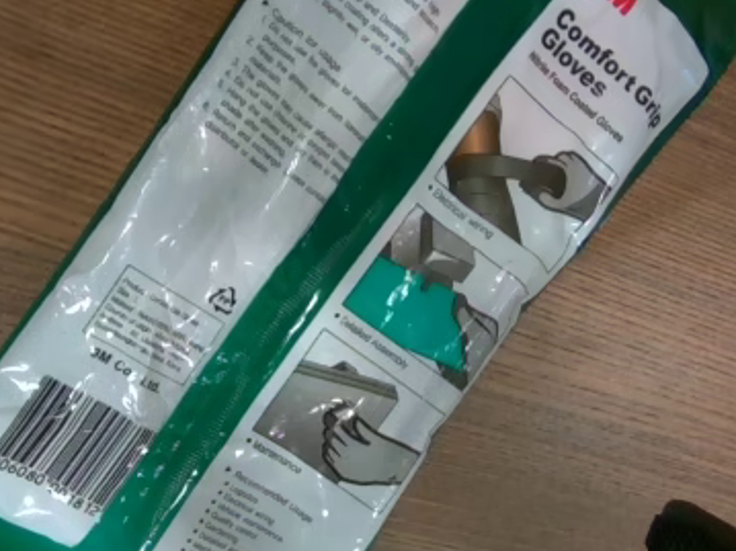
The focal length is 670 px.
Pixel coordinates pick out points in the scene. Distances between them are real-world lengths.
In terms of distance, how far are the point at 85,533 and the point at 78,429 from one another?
0.034m

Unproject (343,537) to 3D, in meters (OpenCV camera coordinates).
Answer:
(-0.008, 0.086, 0.215)

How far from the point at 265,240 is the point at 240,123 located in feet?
0.110

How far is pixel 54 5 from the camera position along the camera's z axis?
0.178 m

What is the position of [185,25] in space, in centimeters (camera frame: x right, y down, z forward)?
(-5.3, -7.2, 19.0)

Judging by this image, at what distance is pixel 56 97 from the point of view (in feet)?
0.596

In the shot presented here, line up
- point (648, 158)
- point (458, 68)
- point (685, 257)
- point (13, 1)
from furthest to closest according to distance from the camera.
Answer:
point (685, 257) > point (648, 158) > point (458, 68) > point (13, 1)

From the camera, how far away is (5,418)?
17.4 cm

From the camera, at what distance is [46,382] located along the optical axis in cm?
17.6

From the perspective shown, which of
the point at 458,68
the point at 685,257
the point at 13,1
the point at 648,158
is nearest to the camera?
the point at 13,1

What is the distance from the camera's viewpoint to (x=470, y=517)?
0.244 meters

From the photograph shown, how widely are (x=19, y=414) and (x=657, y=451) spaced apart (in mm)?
229

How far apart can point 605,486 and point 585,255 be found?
91 millimetres

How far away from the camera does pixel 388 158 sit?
20.2 cm

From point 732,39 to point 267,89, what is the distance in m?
0.156

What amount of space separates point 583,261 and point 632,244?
0.066 ft

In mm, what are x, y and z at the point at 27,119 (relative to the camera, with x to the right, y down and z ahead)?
(-96, -44, 180)

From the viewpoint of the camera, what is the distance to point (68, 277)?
17.5 centimetres

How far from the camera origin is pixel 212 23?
0.193 meters

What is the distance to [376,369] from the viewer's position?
0.688 ft

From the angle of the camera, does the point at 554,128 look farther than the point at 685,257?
No

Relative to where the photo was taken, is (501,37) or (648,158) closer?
(501,37)

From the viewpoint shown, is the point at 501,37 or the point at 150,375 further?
the point at 501,37
